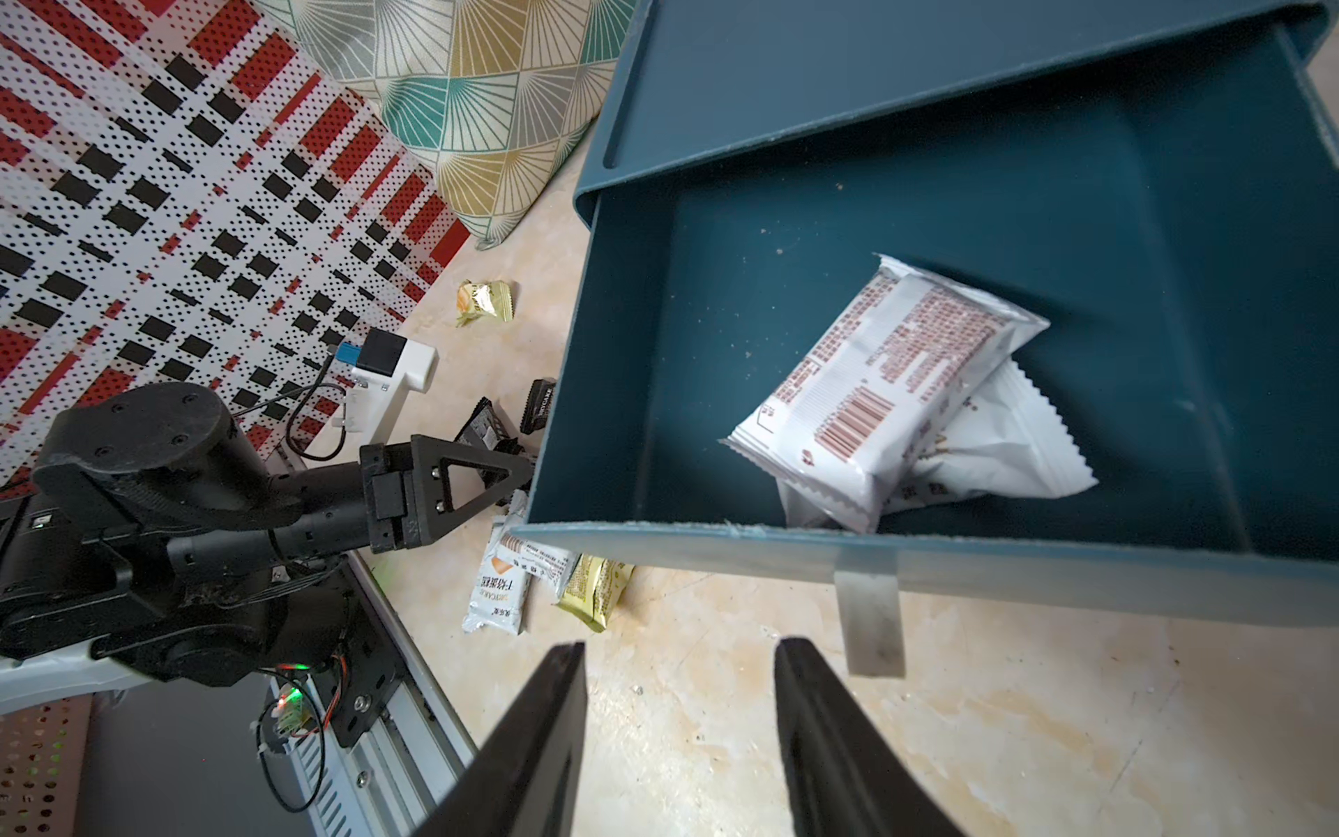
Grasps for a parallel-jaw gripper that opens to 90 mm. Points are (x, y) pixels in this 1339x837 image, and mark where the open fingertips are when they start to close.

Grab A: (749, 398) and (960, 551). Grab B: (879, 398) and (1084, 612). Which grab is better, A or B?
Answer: A

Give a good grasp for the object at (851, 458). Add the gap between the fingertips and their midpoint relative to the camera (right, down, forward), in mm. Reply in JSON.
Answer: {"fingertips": [[776, 370], [956, 557]], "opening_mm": 81, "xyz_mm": [61, 12, 156]}

